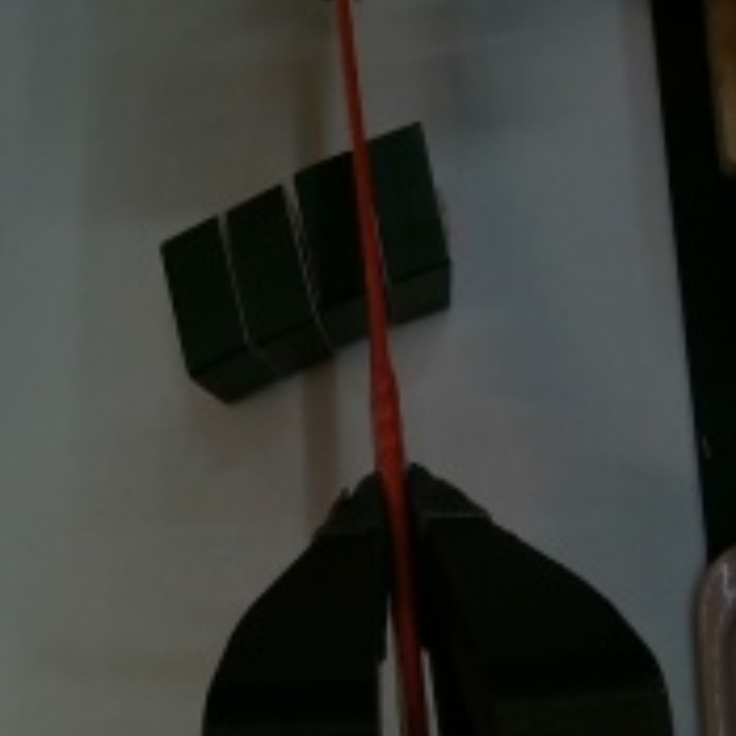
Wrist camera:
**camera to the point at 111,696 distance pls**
23.2 centimetres

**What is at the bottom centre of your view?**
It's the pair of dark fingers of my gripper.

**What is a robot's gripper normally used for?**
Grasping and holding objects.

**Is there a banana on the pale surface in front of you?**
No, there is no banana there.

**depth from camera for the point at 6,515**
24.9 centimetres

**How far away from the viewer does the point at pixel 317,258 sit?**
20.6 centimetres

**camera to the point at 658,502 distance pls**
22.0 centimetres

